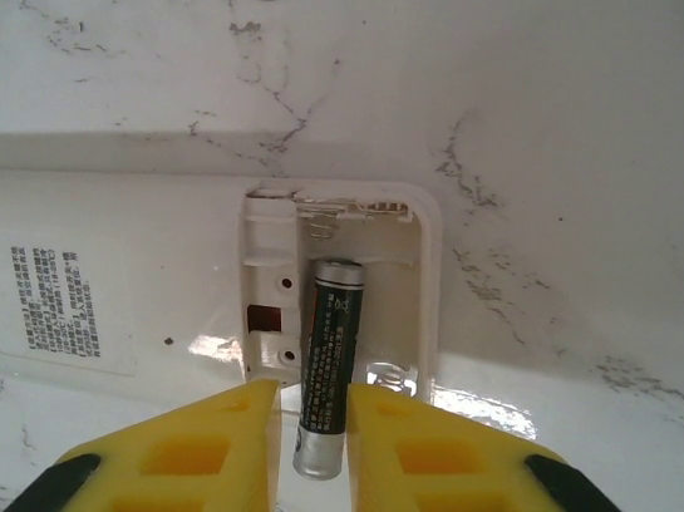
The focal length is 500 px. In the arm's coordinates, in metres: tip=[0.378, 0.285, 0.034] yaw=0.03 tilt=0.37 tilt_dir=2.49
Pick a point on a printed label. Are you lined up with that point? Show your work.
Printed label: pixel (54, 299)
Where the gripper would land: (321, 392)
Offset right in the image ≈ -0.062 m
Offset up in the image ≈ 0.013 m
Image right, in the arm's axes = (cos(yaw), sin(yaw)) = (cos(0.03), sin(0.03)) = (1.000, 0.030)
Image up, in the arm's axes = (-sin(yaw), cos(yaw)) = (-0.030, 1.000)
Move = offset right · image right + offset up · image up = -0.062 · (1.000, 0.030) + 0.013 · (-0.030, 1.000) = (-0.062, 0.011) m
Target = tip + move = (0.378, 0.285) + (-0.062, 0.011) = (0.316, 0.296) m
Distance to move = √((-0.062)² + 0.011²) = 0.063 m
Lined up (within 0.02 m)? 0.063 ≥ 0.02, so no
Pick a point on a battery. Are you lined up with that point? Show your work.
Battery: pixel (328, 343)
Where the gripper would land: (321, 392)
Offset right in the image ≈ 0.001 m
Offset up in the image ≈ 0.010 m
Image right, in the arm's axes = (cos(yaw), sin(yaw)) = (cos(0.03), sin(0.03)) = (1.000, 0.030)
Image up, in the arm's axes = (-sin(yaw), cos(yaw)) = (-0.030, 1.000)
Move = offset right · image right + offset up · image up = 0.001 · (1.000, 0.030) + 0.010 · (-0.030, 1.000) = (0.001, 0.010) m
Target = tip + move = (0.378, 0.285) + (0.001, 0.010) = (0.379, 0.295) m
Distance to move = √(0.001² + 0.010²) = 0.010 m
Lined up (within 0.02 m)? 0.010 < 0.02, so yes
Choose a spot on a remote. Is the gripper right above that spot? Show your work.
Remote: pixel (98, 286)
Where the gripper would land: (321, 392)
Offset right in the image ≈ -0.049 m
Offset up in the image ≈ 0.017 m
Image right, in the arm's axes = (cos(yaw), sin(yaw)) = (cos(0.03), sin(0.03)) = (1.000, 0.030)
Image up, in the arm's axes = (-sin(yaw), cos(yaw)) = (-0.030, 1.000)
Move = offset right · image right + offset up · image up = -0.049 · (1.000, 0.030) + 0.017 · (-0.030, 1.000) = (-0.050, 0.016) m
Target = tip + move = (0.378, 0.285) + (-0.050, 0.016) = (0.328, 0.301) m
Distance to move = √((-0.050)² + 0.016²) = 0.052 m
Lined up (within 0.02 m)? 0.052 ≥ 0.02, so no
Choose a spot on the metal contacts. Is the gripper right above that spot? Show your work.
Metal contacts: pixel (343, 208)
Where the gripper would land: (321, 392)
Offset right in the image ≈ 0.003 m
Offset up in the image ≈ 0.036 m
Image right, in the arm's axes = (cos(yaw), sin(yaw)) = (cos(0.03), sin(0.03)) = (1.000, 0.030)
Image up, in the arm's axes = (-sin(yaw), cos(yaw)) = (-0.030, 1.000)
Move = offset right · image right + offset up · image up = 0.003 · (1.000, 0.030) + 0.036 · (-0.030, 1.000) = (0.002, 0.036) m
Target = tip + move = (0.378, 0.285) + (0.002, 0.036) = (0.380, 0.321) m
Distance to move = √(0.002² + 0.036²) = 0.036 m
Lined up (within 0.02 m)? 0.036 ≥ 0.02, so no
